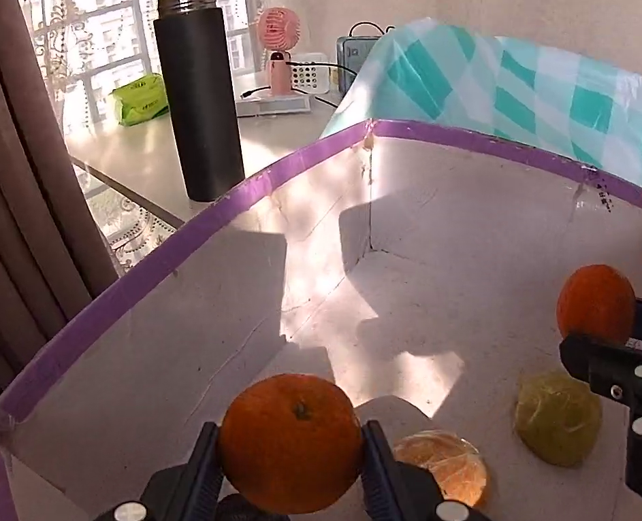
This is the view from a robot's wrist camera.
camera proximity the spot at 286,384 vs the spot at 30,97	The spot at 286,384.
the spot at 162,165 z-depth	53.1 cm.
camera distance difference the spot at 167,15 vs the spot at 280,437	22.1 cm.
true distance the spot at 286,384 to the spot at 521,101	47.2 cm.
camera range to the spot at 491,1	86.0 cm.
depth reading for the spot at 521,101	43.7 cm.
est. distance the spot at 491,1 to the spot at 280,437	114.1 cm.
